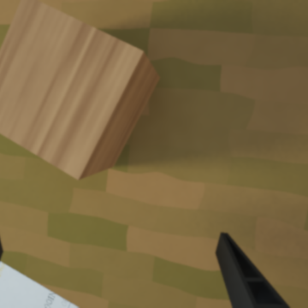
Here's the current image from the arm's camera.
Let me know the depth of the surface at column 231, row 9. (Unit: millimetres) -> The surface at column 231, row 9 sits about 183 millimetres away.
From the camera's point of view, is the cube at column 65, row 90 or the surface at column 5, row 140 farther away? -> I'd go with the surface at column 5, row 140.
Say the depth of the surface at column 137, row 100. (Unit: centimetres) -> Roughly 16.5 centimetres.
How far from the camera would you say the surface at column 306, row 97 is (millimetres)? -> Estimated at 181 millimetres.
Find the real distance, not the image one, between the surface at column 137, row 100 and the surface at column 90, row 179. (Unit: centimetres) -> Somewhere around 6.4 centimetres.
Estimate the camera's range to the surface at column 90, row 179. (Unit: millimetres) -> Estimated at 199 millimetres.
